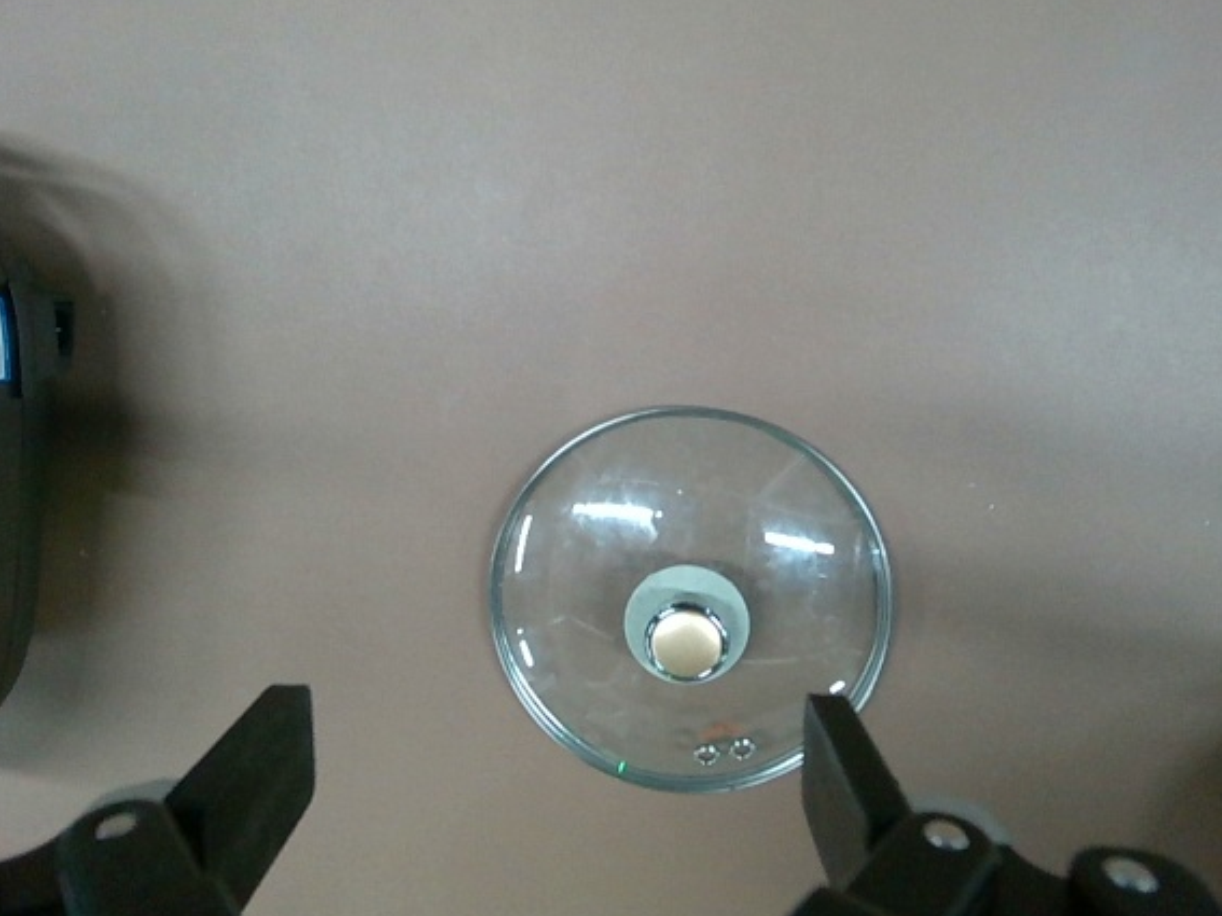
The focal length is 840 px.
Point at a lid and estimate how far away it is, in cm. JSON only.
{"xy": [688, 600], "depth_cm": 45.6}
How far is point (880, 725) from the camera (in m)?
0.504
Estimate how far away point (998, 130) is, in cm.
45.2
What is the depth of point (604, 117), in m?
0.472
